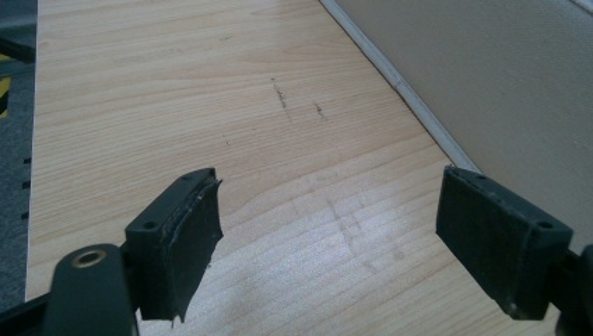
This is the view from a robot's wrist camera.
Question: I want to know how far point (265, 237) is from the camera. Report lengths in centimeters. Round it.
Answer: Approximately 15 cm.

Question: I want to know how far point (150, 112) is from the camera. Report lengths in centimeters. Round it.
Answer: Approximately 19 cm.

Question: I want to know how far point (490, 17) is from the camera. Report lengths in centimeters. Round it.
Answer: Approximately 14 cm.

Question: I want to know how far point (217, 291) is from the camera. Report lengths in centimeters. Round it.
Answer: Approximately 14 cm.

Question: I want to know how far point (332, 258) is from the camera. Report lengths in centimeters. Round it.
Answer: Approximately 15 cm.

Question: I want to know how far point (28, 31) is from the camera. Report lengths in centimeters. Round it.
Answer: Approximately 103 cm.

